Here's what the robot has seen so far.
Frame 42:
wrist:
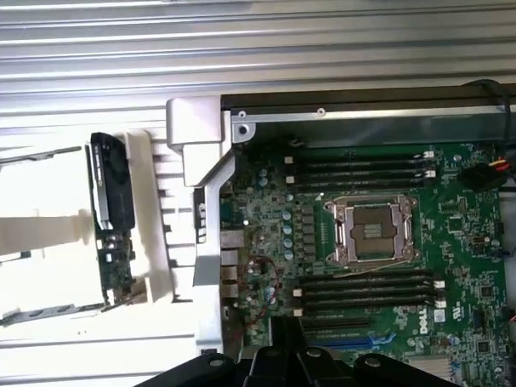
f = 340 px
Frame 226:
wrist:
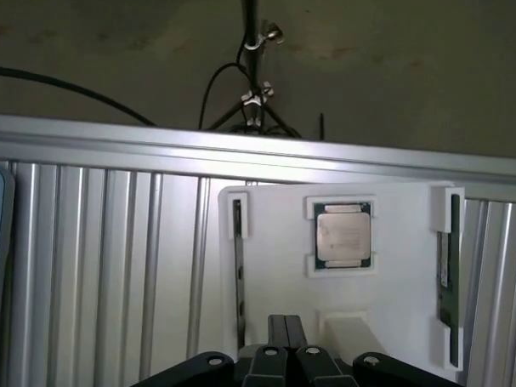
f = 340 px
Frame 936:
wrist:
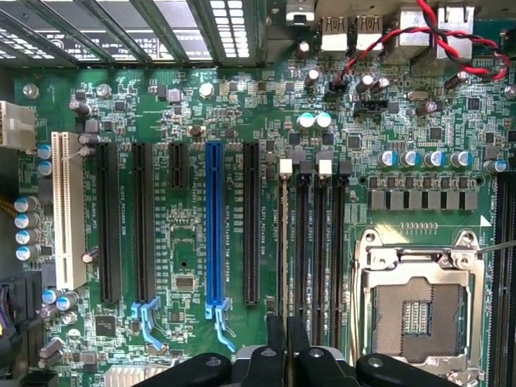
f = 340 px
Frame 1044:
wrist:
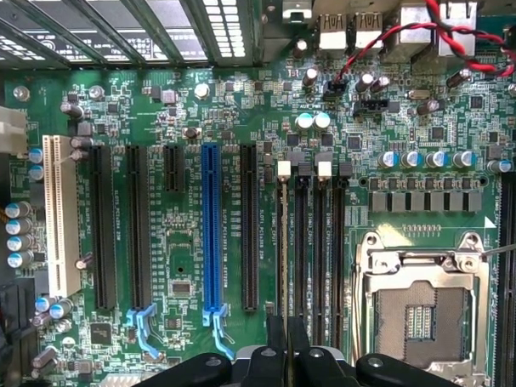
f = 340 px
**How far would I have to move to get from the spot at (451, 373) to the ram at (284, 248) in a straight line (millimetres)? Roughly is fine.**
roughly 119 millimetres

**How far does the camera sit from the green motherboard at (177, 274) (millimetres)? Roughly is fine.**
Close to 191 millimetres.

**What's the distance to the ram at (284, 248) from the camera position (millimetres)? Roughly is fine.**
It's roughly 185 millimetres from the lens.

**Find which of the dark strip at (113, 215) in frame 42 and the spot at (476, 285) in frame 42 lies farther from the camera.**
The spot at (476, 285) in frame 42 is the farther one.

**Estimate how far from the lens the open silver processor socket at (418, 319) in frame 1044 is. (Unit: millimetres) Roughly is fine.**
It's 187 millimetres away.

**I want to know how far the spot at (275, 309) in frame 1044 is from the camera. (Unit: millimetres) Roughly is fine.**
Approximately 190 millimetres.

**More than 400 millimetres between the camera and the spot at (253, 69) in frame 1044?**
No.

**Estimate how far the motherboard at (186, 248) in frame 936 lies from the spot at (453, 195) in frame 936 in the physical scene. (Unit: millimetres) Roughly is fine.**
About 155 millimetres, straight-line.

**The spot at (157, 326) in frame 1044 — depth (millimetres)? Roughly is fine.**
192 millimetres or so.

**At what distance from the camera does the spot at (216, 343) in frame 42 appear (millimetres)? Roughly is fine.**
It's 204 millimetres away.

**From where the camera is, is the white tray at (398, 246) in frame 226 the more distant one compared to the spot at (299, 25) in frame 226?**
No.

